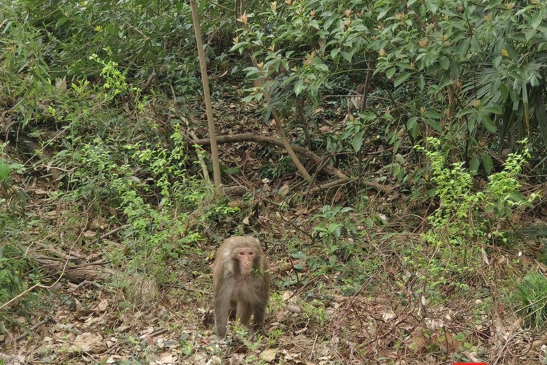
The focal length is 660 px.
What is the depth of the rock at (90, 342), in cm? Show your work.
Edges: (72, 342), (106, 345)
Real span ≈ 29.3 cm
Span in pixels = √((106 − 72)² + (345 − 342)²) = 34 px
Distance from the camera = focal length × real span / span in pixels = 660 × 29.3 / 34 = 568.8 cm
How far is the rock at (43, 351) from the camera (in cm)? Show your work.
Edges: (34, 354), (51, 348)
Real span ≈ 14.6 cm
Span in pixels = √((51 − 34)² + (354 − 348)²) = 18 px
Distance from the camera = focal length × real span / span in pixels = 660 × 14.6 / 18 = 535.3 cm
